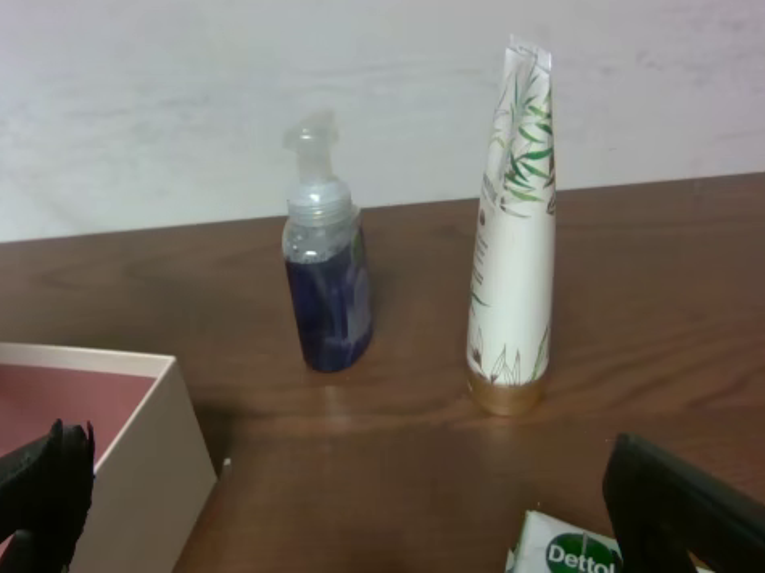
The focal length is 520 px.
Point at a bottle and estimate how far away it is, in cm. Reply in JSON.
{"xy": [324, 243], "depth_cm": 32.6}
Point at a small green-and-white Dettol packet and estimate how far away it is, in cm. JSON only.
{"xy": [561, 548], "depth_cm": 21.6}
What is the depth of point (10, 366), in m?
0.28
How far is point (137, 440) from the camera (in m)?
0.22
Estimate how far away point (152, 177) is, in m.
0.58
